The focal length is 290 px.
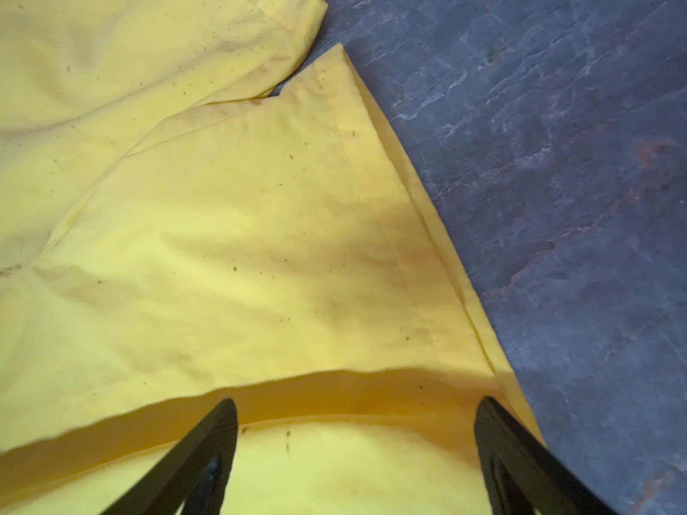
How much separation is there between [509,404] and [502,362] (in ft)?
0.068

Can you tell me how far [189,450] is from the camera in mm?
73

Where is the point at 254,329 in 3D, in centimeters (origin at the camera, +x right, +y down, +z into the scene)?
(-5.6, 4.2, 18.5)

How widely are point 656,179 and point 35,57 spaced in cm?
45.1

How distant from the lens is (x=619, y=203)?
154mm

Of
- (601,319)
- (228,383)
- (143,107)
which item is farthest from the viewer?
(143,107)

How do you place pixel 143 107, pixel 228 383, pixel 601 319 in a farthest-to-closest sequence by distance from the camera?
1. pixel 143 107
2. pixel 228 383
3. pixel 601 319

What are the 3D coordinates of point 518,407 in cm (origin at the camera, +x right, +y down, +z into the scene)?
(9.7, 7.7, 15.8)

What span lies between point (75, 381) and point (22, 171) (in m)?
0.162

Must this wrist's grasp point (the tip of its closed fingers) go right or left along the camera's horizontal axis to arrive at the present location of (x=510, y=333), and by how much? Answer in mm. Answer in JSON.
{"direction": "right", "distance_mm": 93}

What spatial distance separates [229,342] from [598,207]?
230 millimetres

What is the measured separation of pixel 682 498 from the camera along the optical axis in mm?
141

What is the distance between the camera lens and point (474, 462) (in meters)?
0.139

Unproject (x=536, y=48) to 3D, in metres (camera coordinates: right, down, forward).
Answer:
(0.117, -0.118, 0.168)

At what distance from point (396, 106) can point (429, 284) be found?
108mm

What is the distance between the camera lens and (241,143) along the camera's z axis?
0.621 feet

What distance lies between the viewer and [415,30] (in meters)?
0.184

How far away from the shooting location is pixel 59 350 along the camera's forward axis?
215 millimetres

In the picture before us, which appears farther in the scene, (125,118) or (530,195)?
(125,118)

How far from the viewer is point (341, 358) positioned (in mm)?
177

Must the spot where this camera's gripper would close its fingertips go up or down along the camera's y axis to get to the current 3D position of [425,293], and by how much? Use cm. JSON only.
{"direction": "up", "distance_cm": 2.9}

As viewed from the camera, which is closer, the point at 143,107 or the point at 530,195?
the point at 530,195

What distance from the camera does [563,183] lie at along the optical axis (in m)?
0.161

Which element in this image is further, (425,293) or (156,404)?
(156,404)

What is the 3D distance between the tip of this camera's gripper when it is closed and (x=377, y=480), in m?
0.076

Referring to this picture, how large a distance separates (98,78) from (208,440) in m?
0.276

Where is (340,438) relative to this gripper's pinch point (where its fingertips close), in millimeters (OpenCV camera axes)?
(-3, 37, 53)
